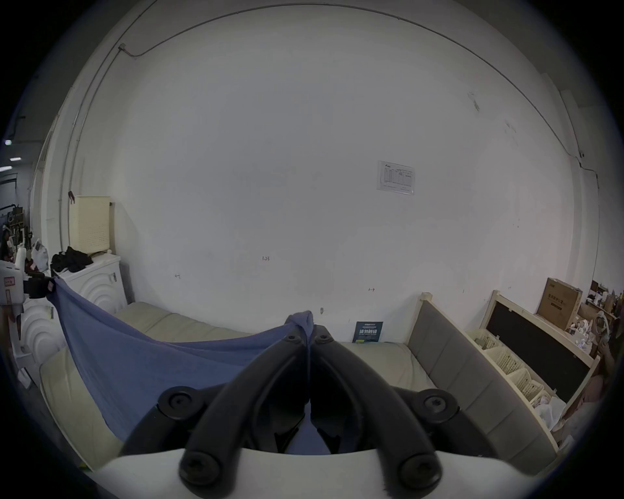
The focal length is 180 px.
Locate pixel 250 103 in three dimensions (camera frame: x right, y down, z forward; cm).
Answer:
(-37.3, -87.8, 84.1)

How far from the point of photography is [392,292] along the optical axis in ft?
3.33

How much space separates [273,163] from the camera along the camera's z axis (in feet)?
2.99

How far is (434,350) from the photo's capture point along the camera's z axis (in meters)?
0.70

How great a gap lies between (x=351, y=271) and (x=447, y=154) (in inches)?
37.93

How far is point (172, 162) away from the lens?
915 mm

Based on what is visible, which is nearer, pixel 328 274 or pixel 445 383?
pixel 445 383

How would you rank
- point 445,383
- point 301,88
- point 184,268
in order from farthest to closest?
point 184,268, point 301,88, point 445,383

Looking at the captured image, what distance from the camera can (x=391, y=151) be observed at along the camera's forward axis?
2.862 ft

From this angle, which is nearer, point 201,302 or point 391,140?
point 391,140

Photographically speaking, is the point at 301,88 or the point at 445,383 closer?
the point at 445,383

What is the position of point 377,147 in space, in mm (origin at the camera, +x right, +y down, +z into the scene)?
(358, -558, 872)

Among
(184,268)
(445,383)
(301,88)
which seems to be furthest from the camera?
(184,268)

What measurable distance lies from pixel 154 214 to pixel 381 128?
157.3cm

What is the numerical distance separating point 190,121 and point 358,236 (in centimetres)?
132.5

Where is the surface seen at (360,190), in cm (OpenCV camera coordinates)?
(25.8, -31.0, 92.2)

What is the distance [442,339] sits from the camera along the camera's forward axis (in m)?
0.67

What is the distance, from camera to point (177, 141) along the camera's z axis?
0.89 meters

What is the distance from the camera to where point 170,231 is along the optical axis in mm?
999

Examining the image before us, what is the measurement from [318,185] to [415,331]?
3.337 feet

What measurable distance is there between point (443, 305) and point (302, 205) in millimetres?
1138

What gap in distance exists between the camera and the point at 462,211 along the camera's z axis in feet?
2.98

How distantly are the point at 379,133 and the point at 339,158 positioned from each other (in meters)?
0.28
